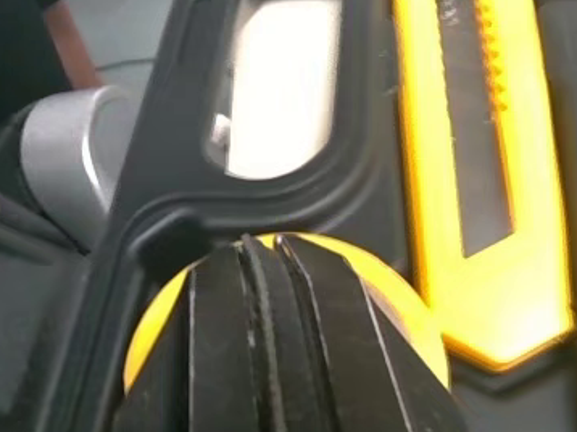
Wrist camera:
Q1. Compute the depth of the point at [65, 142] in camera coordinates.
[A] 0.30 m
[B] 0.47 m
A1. A

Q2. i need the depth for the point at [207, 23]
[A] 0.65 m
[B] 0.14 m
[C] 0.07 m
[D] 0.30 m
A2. B

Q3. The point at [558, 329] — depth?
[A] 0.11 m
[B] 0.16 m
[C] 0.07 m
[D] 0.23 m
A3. A

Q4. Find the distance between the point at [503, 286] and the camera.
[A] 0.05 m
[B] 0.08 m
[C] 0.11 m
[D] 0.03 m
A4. C

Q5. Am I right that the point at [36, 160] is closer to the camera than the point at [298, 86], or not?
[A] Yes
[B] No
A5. B

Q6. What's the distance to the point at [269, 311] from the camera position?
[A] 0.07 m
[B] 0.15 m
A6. A

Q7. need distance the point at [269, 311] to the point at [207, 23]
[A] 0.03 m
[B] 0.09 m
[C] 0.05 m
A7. B

